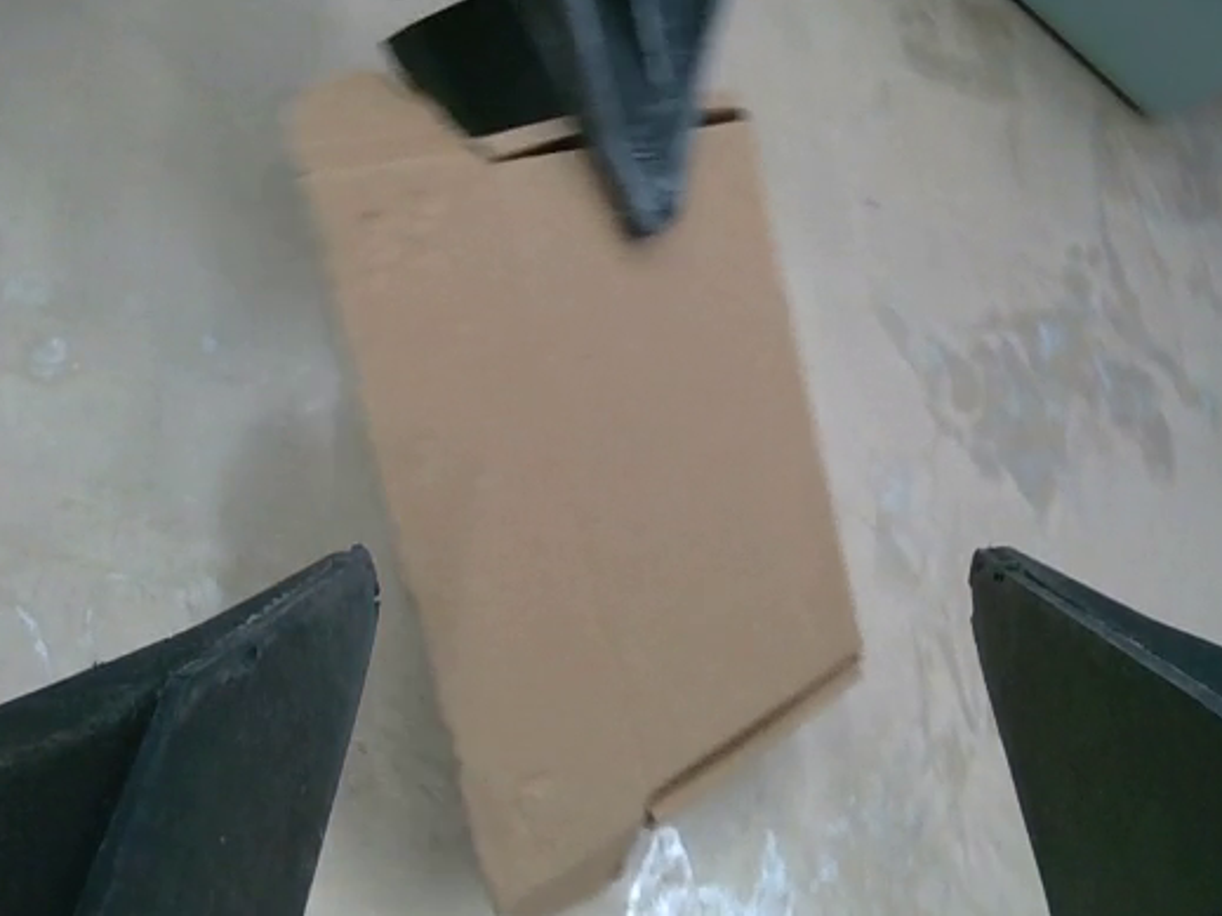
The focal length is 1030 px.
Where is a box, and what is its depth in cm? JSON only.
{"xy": [589, 415], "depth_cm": 26.4}
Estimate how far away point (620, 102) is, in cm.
25.9
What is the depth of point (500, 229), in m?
0.250
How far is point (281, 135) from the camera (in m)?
0.370
